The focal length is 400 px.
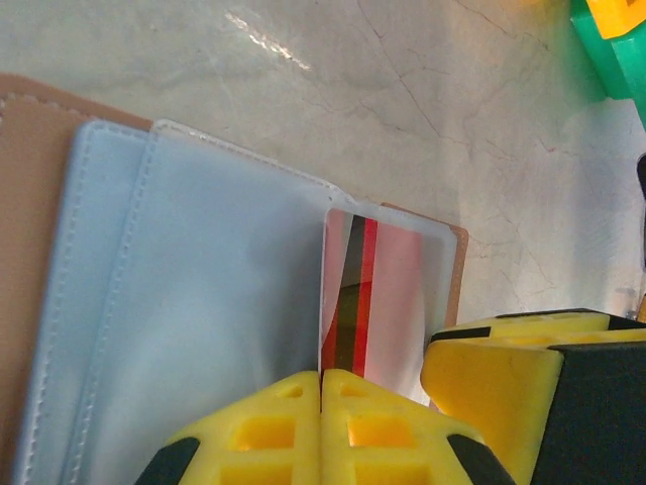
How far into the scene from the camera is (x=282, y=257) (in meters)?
0.097

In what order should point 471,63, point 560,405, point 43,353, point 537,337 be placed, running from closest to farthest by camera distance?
point 43,353, point 560,405, point 537,337, point 471,63

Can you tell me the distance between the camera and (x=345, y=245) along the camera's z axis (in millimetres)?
108

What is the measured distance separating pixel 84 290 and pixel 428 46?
0.433ft

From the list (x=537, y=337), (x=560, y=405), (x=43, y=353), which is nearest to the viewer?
(x=43, y=353)

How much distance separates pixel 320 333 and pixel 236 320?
0.080 ft

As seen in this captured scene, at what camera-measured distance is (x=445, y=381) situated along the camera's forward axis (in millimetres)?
114

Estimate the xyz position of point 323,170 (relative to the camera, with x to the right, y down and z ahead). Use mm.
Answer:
(2, -21, 115)

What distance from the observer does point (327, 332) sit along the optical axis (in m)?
0.105

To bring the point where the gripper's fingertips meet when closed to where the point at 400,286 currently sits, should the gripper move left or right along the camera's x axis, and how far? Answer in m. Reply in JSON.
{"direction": "right", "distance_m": 0.027}

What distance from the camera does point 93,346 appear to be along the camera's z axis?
0.233 ft

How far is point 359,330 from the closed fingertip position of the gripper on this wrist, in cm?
2.8

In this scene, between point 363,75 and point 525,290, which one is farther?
point 525,290

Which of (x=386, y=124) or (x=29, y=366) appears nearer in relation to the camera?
(x=29, y=366)

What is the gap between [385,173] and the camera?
0.133m

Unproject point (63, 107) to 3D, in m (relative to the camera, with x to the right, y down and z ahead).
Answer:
(-0.047, -0.025, 0.072)

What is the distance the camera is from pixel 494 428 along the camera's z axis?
3.85 inches

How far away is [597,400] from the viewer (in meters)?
0.088

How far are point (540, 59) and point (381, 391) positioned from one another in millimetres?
199

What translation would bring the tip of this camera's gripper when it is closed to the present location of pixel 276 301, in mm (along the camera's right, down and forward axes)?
(-11, -21, 4)

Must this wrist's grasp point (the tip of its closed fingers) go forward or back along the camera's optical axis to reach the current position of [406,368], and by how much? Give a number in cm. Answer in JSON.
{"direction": "forward", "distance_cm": 4.8}

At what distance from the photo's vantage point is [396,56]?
129mm

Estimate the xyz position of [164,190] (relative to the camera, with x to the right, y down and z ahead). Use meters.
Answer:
(-0.029, -0.010, 0.076)

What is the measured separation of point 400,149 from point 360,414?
0.093 meters

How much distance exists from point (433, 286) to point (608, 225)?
9.80 inches

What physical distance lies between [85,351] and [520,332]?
0.433 ft

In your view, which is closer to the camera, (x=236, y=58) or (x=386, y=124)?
(x=236, y=58)
